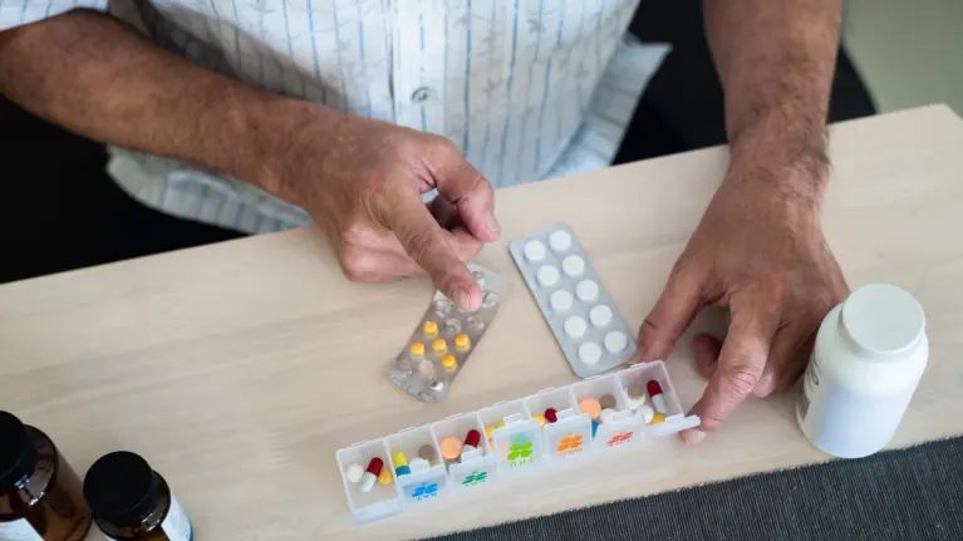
Find the distance between the blister pack of white tablets at 573,300 and the camera. In mm, please. A rough figure will do. Answer in JSON.
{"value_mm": 739}

Estimate, in the real 3D scene, the distance from the black bottle cap at 121,488 to the white plastic bottle at 863,370. In mm, please. A rough figure will do. Answer in JSON.
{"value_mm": 312}

The white plastic bottle at 863,370 or the spot at 795,119: which one is nearer the camera? Answer in JSON.
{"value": "white plastic bottle at 863,370"}

